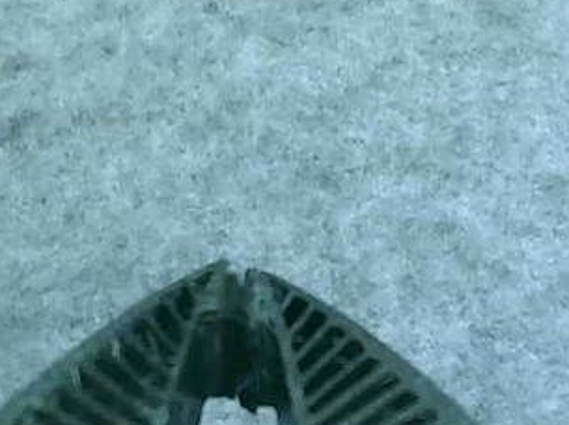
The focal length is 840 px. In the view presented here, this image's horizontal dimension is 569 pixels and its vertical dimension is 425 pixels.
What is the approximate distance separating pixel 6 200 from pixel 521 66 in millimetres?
117

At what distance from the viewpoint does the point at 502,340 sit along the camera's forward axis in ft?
0.554

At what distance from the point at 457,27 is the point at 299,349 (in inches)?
4.34

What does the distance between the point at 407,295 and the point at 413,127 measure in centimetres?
3.8

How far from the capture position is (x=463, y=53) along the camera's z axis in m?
0.191

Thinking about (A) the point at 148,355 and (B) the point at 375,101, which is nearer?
(A) the point at 148,355

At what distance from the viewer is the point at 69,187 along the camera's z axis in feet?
0.588

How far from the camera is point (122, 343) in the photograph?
10.4 centimetres

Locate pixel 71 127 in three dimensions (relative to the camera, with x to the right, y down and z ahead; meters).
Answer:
(-0.047, -0.019, 0.184)

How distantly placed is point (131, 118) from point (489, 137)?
0.259ft

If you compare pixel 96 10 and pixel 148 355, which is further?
pixel 96 10

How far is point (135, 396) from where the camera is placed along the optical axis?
0.321ft

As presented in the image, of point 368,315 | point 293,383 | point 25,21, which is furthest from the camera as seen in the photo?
point 25,21

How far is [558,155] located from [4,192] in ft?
0.390

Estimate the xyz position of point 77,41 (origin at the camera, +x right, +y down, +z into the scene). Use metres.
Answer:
(-0.048, -0.039, 0.191)

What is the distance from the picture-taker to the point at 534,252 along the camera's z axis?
17.5 centimetres

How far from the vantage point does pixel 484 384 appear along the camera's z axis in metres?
0.166

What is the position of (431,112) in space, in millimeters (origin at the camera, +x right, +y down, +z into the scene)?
(33, -22, 185)

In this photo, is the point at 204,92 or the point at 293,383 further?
the point at 204,92

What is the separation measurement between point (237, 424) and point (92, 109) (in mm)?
74

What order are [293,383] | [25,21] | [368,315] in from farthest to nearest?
[25,21] → [368,315] → [293,383]

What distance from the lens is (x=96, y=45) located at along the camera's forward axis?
0.626 feet

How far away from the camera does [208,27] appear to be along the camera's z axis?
19.2cm
